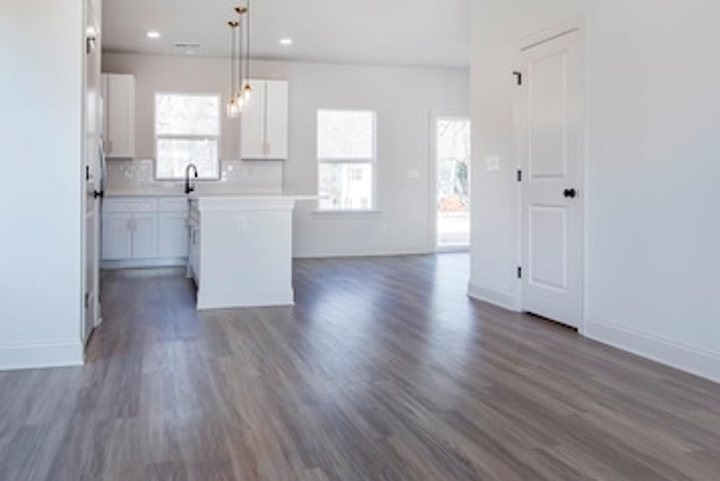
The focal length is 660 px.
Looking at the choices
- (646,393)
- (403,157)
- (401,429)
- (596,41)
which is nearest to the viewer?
(401,429)

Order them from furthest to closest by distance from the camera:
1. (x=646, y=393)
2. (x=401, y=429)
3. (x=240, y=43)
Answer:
(x=240, y=43)
(x=646, y=393)
(x=401, y=429)

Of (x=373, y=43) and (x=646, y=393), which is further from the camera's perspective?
(x=373, y=43)

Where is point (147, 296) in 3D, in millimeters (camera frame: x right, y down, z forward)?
(-2013, 540, 6200)

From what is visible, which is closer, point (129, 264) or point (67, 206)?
point (67, 206)

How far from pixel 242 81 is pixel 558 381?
6924 mm

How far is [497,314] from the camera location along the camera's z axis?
17.5ft

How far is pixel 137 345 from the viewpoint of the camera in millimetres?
4216

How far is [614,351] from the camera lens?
13.7 ft

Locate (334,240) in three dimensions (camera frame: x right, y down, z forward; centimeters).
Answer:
(-38, 2, 970)

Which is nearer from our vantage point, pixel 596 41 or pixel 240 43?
pixel 596 41

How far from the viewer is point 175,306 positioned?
566cm

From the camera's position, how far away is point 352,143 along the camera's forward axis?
9.79m

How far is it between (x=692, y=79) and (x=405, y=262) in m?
5.55

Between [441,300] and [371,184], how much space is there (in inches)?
162

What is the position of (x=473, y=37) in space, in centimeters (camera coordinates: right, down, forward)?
(101, -181, 617)

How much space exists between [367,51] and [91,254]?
5279 millimetres

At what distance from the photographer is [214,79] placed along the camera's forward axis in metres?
9.08

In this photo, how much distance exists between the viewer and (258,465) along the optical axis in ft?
7.65

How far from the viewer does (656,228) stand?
13.1 feet

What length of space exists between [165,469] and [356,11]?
558cm

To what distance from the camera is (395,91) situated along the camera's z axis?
9.89 metres

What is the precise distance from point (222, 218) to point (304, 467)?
3619 mm
